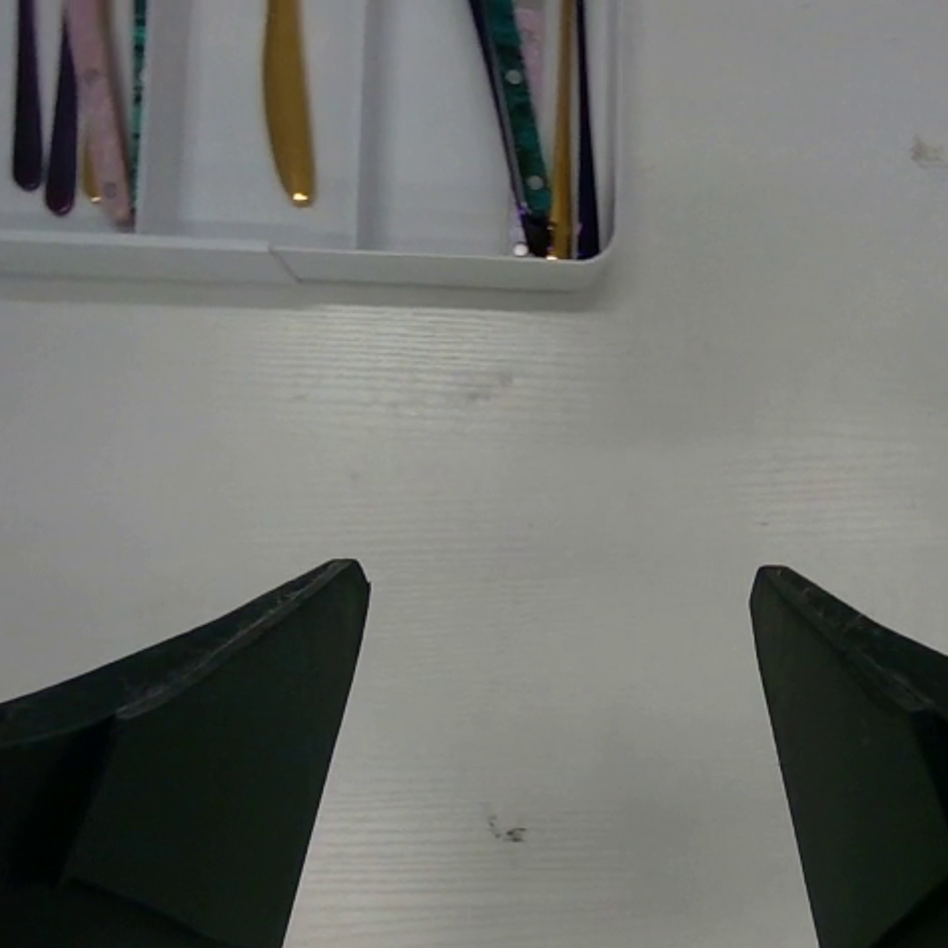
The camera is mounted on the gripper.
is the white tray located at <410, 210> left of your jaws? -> Yep.
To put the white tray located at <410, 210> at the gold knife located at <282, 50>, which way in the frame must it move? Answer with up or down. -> up
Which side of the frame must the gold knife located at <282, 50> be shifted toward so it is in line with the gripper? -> right
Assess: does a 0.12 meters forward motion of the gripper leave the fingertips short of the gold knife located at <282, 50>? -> Yep.
